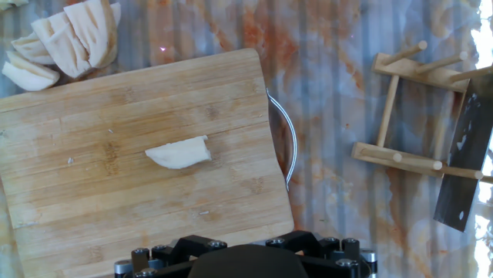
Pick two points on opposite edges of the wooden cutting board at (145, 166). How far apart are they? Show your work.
Actual span ≈ 33.1 cm
Opposite edges: (6, 196), (272, 140)
Span in pixels = √((272 − 6)² + (196 − 140)²) = 272 px
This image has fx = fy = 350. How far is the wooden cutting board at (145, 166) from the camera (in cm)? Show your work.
Distance = focal length × actual span ÷ span in pixels = 350 × 33.1 ÷ 272 = 42.6 cm
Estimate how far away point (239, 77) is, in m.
0.430
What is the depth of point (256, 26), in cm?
44.7
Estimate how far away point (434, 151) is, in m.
0.455
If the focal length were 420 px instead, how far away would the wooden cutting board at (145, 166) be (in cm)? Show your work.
Distance = focal length × actual span ÷ span in pixels = 420 × 33.1 ÷ 272 = 51.1 cm
